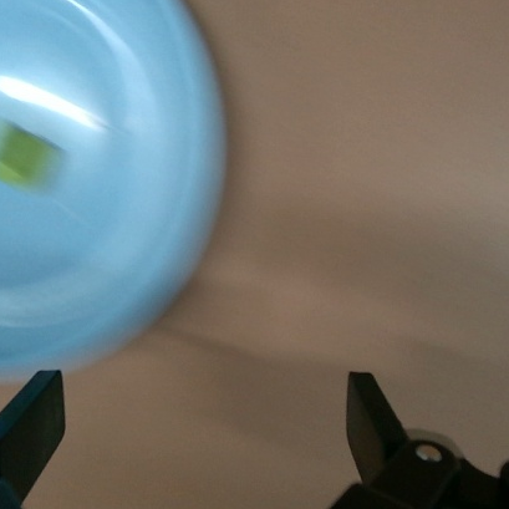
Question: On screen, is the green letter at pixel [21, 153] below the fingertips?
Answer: no

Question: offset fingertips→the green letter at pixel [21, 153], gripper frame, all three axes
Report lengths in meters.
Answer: 0.083 to the left, 0.085 up and 0.052 forward

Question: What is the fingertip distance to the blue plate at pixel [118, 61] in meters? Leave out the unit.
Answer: 0.139

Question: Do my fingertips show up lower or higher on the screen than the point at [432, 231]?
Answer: lower

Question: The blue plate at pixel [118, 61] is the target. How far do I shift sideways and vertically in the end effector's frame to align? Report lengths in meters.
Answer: 0.039 to the left and 0.124 up

